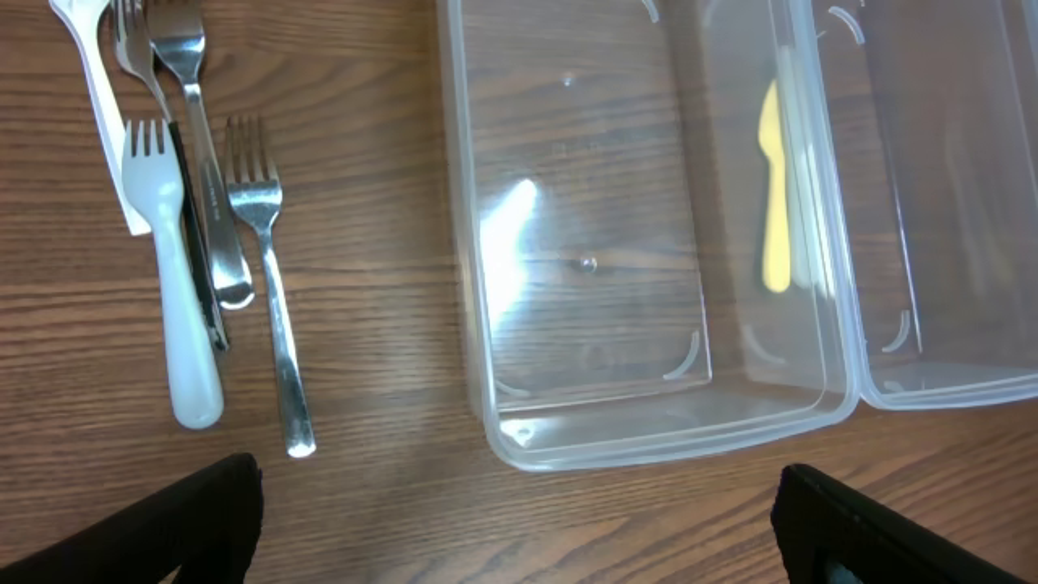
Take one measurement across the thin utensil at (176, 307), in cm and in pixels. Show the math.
Actual size ≈ 15.8 cm
Opposite edges: (141, 122), (199, 429)
Size in pixels = √((199 − 141)² + (429 − 122)²) = 312 px
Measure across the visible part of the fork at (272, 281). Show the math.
Actual size ≈ 18.1 cm
Opposite edges: (240, 120), (307, 454)
Size in pixels = √((307 − 240)² + (454 − 120)²) = 341 px
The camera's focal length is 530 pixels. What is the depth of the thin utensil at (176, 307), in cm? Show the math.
Distance = focal length × actual size ÷ size in pixels = 530 × 15.8 ÷ 312 = 26.8 cm
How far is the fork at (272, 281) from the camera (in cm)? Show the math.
Distance = focal length × actual size ÷ size in pixels = 530 × 18.1 ÷ 341 = 28.1 cm
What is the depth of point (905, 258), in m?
0.40
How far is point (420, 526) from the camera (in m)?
0.28
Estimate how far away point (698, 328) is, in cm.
34.4
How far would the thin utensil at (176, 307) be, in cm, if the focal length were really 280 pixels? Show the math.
Distance = focal length × actual size ÷ size in pixels = 280 × 15.8 ÷ 312 = 14.2 cm
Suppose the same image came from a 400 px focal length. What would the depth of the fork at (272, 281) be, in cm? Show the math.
Distance = focal length × actual size ÷ size in pixels = 400 × 18.1 ÷ 341 = 21.2 cm
